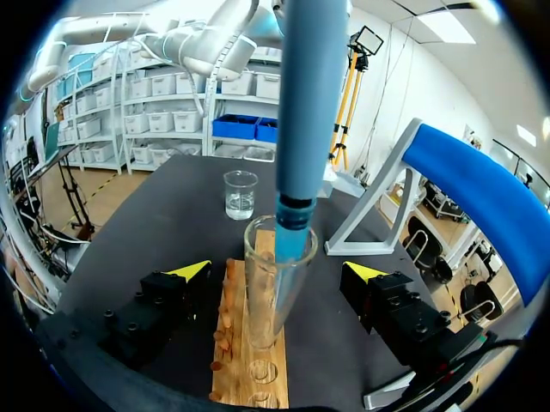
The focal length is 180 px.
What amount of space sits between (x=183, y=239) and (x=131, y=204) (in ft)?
0.631

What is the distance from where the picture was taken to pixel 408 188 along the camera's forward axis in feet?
0.822

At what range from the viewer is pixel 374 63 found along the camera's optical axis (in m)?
1.617

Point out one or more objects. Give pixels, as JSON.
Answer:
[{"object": "wooden rack", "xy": [244, 366]}, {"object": "blue pipette stand", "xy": [481, 184]}, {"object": "glass beaker", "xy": [240, 193]}, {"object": "clear test tube", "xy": [267, 296]}]

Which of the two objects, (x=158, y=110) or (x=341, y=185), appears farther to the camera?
(x=158, y=110)

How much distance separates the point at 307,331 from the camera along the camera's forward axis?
0.192 metres

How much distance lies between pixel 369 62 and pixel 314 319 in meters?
2.663

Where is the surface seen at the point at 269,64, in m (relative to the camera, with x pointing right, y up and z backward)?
(-0.101, 1.484, -1.574)

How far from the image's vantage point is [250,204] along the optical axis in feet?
1.171

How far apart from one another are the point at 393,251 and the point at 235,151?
1.954 metres

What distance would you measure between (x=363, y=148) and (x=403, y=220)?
2359 millimetres

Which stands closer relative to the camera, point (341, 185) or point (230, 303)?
point (230, 303)

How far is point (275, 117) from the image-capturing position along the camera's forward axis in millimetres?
2054

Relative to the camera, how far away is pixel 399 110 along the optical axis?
1964mm

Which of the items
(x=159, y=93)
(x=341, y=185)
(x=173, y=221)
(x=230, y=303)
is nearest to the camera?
(x=230, y=303)

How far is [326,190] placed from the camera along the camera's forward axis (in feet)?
1.574

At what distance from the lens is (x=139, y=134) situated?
1.504 m

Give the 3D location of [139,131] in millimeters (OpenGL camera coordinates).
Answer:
(-1577, 782, -1497)
